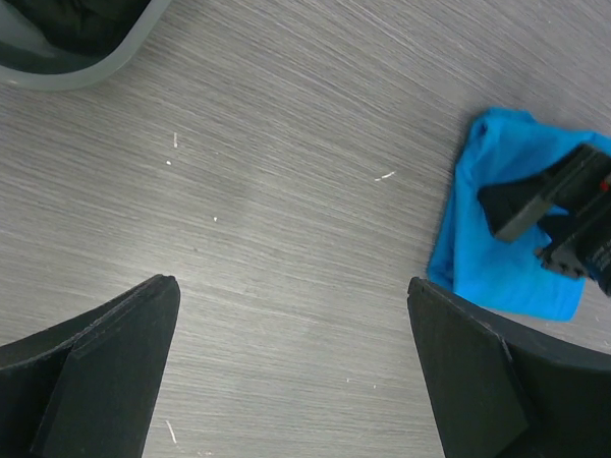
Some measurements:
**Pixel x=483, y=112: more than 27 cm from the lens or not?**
Yep.

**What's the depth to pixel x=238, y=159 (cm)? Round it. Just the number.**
32

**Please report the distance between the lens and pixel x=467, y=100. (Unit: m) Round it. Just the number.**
0.39

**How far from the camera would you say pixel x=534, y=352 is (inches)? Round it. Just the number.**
3

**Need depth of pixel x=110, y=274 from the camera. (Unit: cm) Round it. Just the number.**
30

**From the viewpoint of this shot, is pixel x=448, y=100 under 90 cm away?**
Yep.

